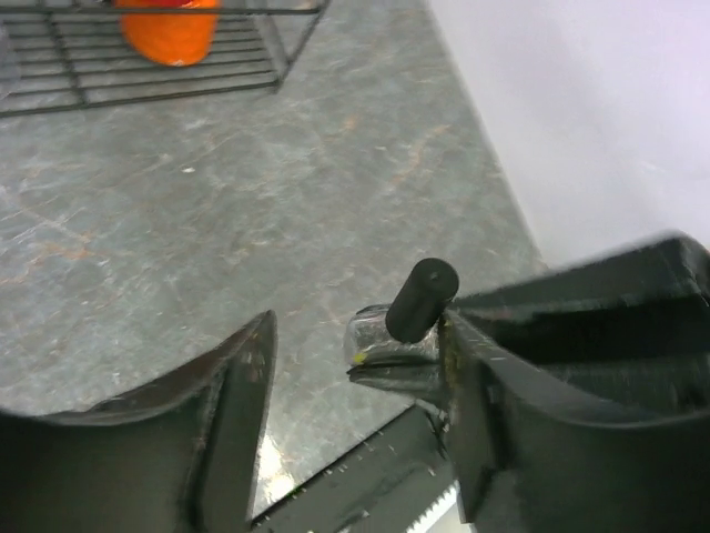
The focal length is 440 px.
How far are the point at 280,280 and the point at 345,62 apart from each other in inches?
13.25

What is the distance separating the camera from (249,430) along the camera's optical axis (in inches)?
4.77

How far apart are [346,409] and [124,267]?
0.277m

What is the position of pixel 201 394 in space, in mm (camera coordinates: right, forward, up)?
(-31, 85, -25)

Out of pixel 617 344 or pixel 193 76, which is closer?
pixel 617 344

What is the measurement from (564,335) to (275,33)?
0.550m

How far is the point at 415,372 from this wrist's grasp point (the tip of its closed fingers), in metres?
0.033

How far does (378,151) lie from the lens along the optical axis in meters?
0.608

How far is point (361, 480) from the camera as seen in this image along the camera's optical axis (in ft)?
1.587

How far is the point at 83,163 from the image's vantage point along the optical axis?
414 mm

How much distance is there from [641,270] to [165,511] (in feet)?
0.508

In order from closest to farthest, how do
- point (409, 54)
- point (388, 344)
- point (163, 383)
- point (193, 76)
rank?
point (163, 383), point (388, 344), point (193, 76), point (409, 54)

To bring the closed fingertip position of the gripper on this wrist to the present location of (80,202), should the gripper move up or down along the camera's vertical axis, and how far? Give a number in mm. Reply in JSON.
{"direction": "up", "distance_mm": 80}

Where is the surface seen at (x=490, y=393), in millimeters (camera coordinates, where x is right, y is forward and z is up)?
(28, 95, -27)

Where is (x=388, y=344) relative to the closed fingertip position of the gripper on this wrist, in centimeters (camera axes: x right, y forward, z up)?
(1.2, 1.1, -1.0)

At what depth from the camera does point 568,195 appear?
2.313 feet

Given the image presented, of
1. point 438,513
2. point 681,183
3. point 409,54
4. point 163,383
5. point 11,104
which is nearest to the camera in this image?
point 163,383

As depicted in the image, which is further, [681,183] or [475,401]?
[681,183]

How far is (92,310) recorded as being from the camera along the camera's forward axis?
1.281 ft

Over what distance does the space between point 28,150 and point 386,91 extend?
451 mm

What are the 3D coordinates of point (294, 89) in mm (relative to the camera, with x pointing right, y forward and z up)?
(-86, 559, 231)

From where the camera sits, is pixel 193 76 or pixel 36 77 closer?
pixel 36 77

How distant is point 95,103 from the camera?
1.399 ft

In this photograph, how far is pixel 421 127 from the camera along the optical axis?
66.2 cm

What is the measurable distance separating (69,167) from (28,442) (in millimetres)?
451

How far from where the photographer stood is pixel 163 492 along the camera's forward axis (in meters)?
0.069

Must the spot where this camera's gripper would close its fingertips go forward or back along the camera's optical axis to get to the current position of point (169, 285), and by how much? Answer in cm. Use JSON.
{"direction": "forward", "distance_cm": 27.9}
